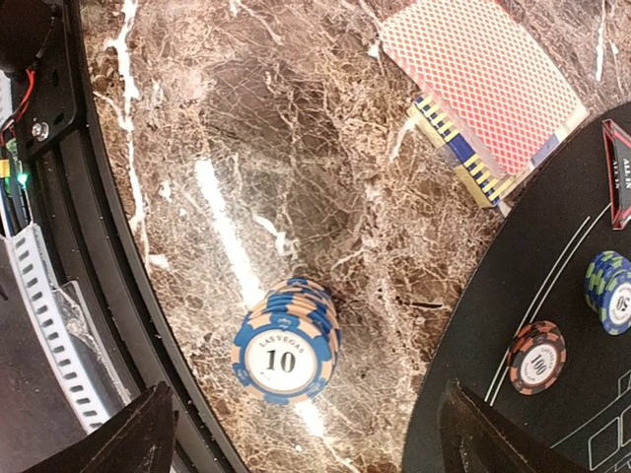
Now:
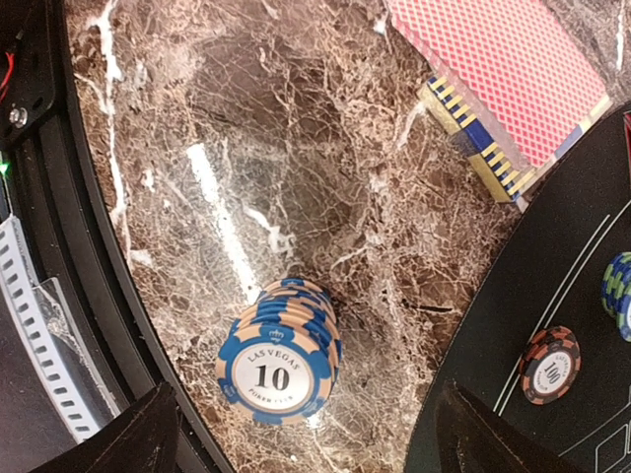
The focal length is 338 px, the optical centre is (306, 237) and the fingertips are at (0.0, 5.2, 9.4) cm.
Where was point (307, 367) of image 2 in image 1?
[311, 350]
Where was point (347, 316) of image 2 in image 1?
[346, 313]
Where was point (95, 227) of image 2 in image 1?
[114, 233]
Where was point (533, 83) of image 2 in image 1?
[510, 99]
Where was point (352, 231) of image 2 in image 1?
[350, 235]
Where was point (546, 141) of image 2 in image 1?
[521, 151]
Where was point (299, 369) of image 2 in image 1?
[304, 352]
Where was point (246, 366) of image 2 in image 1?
[258, 351]
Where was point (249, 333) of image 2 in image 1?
[261, 321]
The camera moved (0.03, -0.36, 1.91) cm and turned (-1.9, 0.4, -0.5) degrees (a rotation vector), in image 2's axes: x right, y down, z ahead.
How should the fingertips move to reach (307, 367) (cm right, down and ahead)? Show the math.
Match in image 1: (311, 350)
Lens distortion: small
Without the rotation = (311, 350) rotated by (1.9, -0.4, 0.5) degrees = (308, 338)
Disparity in y = 338 - 367 = -29 px
Pixels from centre = 338 - 237 = 101 px
Depth = (focal length × move down - pixels from centre × move ahead) / disparity = (338 × (-0.36) - 101 × 1.91) / (-29) = (-121.68 - 192.91) / (-29) = -314.59 / (-29) = 10.8 cm
Right of the camera ≈ 0.0 cm
Down from the camera ≈ 4.4 cm
Offset = (right, down, depth) - fingertips = (0.0, 4.4, 10.8) - (0.0, 5.2, 9.4) = (0.0, -0.8, 1.4) cm
If I closed now, would that point be between the fingertips? no
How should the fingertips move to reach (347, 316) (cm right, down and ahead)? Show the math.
Match in image 1: (346, 313)
Lens distortion: too large to triangulate
Estimated depth ≈ 15.9 cm
Right of the camera = (x - centre x) × depth / focal length = (347 - 306) × 15.9 / 338 = 1.9 cm
Down from the camera = (y - centre y) × depth / focal length = (316 - 237) × 15.9 / 338 = 3.7 cm
Offset = (right, down, depth) - fingertips = (1.9, 3.7, 15.9) - (0.0, 5.2, 9.4) = (1.9, -1.5, 6.5) cm
If I closed now, would that point be between the fingertips? no
